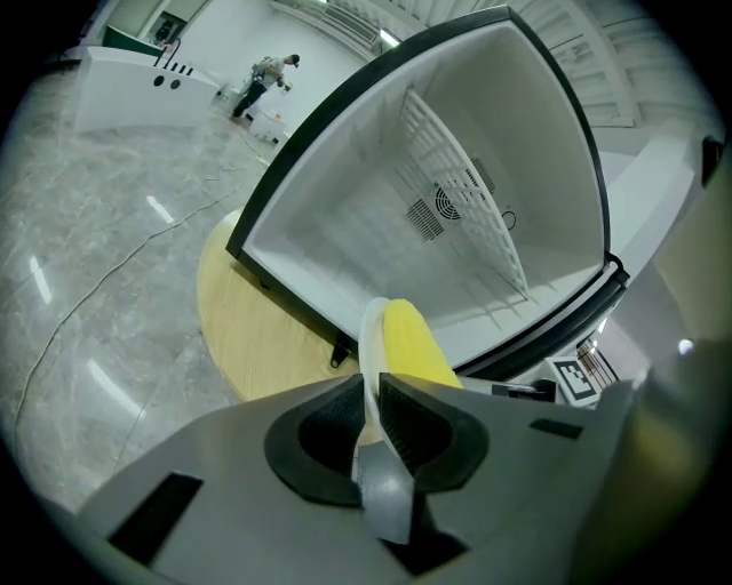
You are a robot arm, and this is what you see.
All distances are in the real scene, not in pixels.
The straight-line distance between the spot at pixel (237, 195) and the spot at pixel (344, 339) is 171.3 centimeters.
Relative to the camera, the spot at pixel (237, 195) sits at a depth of 118.9 centimeters.
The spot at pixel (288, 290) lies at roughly 21.4 centimeters from the camera.
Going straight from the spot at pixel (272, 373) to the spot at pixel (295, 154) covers 23.3 centimeters.
